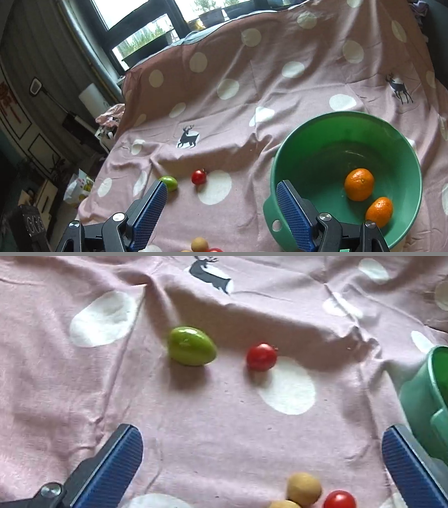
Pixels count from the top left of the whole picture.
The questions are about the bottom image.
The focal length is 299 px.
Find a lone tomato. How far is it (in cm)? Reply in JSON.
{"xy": [261, 357], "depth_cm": 28.7}
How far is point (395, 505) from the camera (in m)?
0.218
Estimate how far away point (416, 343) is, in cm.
47.7
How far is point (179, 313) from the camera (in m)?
0.284
